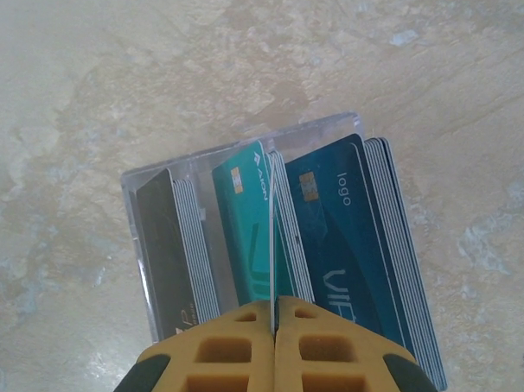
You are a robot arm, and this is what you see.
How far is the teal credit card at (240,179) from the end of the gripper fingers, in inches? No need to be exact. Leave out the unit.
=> 2
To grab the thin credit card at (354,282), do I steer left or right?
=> right
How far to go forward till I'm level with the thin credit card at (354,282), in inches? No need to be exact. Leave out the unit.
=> 1
